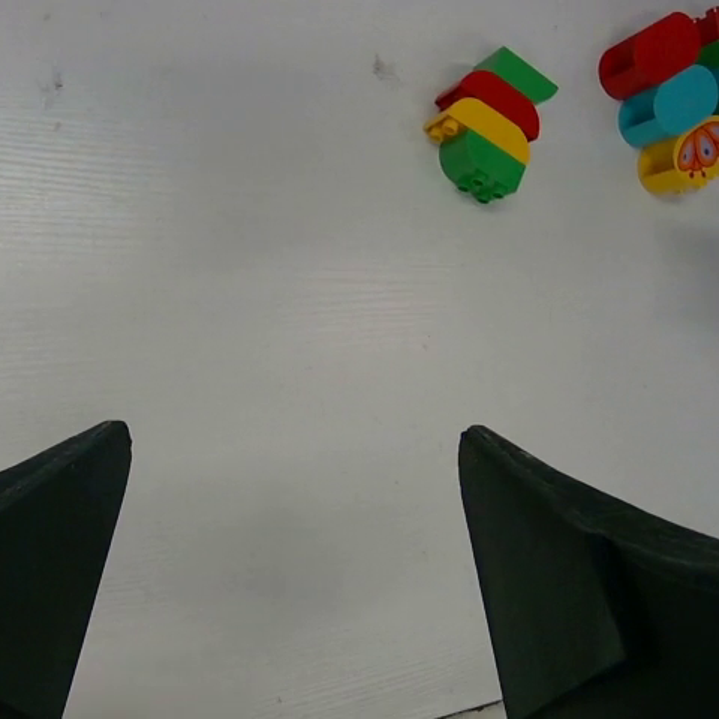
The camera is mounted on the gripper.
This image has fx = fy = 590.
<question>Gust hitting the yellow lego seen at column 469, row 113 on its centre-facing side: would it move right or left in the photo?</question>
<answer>Right.</answer>
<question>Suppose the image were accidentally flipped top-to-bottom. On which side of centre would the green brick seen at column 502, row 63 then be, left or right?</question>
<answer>Right.</answer>
